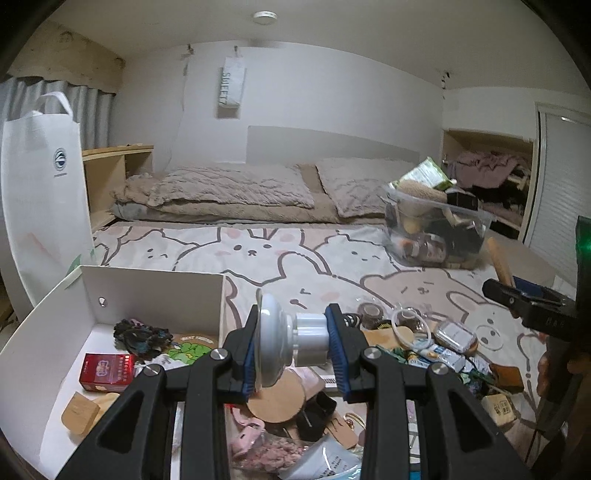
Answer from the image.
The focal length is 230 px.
### Is point (191, 218) less than 200 cm from the camera? True or false?
true

### How far from the camera would you say point (259, 262) is? Roughly is fine. Reply in plain English.
Somewhere near 57 cm.

### Next: depth of point (312, 196) minus depth of point (441, 208). Roughly is fine. Reply in plain English.
43 cm farther.

